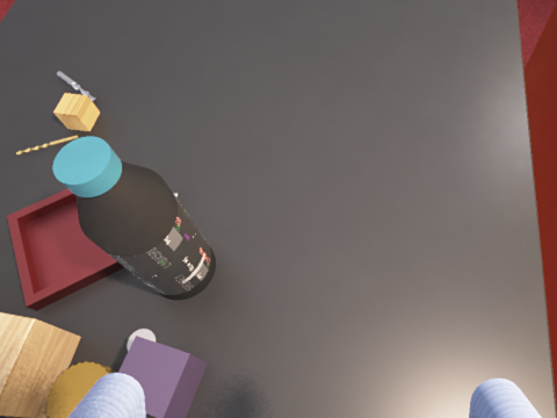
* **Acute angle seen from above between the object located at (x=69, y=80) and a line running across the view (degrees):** 41
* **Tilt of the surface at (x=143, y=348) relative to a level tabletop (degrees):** 0
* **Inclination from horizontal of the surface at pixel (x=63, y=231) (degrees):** 0
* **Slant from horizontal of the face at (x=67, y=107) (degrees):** 1
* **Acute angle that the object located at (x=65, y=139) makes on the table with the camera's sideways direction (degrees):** 15
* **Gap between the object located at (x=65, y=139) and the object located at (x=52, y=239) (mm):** 65
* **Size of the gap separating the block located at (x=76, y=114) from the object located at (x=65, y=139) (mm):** 8
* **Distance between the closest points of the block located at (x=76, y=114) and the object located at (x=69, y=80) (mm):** 9
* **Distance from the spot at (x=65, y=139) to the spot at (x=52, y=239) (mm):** 111
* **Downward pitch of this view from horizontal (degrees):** 61
